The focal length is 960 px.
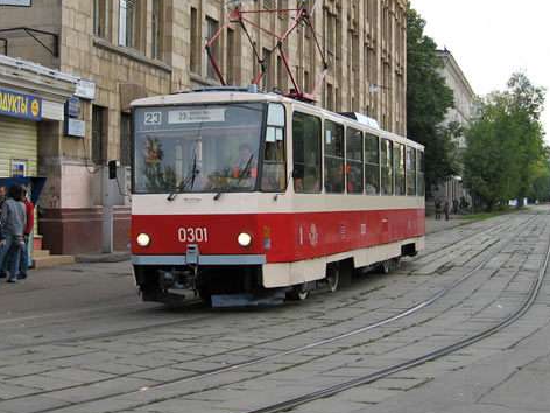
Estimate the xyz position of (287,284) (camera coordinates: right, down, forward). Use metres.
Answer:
(0.18, 1.14, 14.23)

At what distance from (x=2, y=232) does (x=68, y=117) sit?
6.61 meters

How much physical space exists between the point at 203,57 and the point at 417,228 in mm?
10678

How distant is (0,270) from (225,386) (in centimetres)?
1044

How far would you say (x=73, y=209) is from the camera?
2309 cm

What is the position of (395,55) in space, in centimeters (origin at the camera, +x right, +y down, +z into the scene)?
(900, -1125, 7101)

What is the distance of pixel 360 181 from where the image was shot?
18.1 metres

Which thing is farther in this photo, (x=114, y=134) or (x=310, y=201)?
(x=114, y=134)

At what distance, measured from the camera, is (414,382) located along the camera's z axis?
8.56m

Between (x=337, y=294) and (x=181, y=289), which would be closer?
(x=181, y=289)

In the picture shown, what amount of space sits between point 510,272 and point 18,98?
1168 centimetres

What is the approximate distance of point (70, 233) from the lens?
2294 cm

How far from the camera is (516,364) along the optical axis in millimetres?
9623

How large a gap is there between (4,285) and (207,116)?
20.4ft

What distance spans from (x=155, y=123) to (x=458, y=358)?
619cm

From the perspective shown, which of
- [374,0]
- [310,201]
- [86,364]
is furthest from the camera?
[374,0]

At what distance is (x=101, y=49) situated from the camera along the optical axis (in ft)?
81.3

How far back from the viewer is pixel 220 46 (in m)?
34.5

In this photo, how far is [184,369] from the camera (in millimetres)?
9234

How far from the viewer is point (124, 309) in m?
14.6

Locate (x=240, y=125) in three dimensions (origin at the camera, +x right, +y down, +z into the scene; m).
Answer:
(-0.49, -1.16, 13.67)

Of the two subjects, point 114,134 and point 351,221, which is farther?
point 114,134

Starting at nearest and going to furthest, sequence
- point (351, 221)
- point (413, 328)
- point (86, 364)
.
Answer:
point (86, 364), point (413, 328), point (351, 221)
